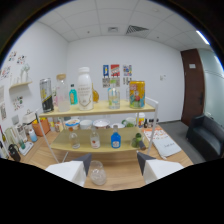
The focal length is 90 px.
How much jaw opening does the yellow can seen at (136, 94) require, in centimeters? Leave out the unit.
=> 5.0
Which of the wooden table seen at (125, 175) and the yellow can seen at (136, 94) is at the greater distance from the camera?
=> wooden table
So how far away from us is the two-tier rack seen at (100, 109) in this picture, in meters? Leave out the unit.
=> 0.297
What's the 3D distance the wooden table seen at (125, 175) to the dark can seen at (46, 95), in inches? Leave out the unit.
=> 19.9
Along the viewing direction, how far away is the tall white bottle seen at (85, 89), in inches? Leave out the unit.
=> 10.5
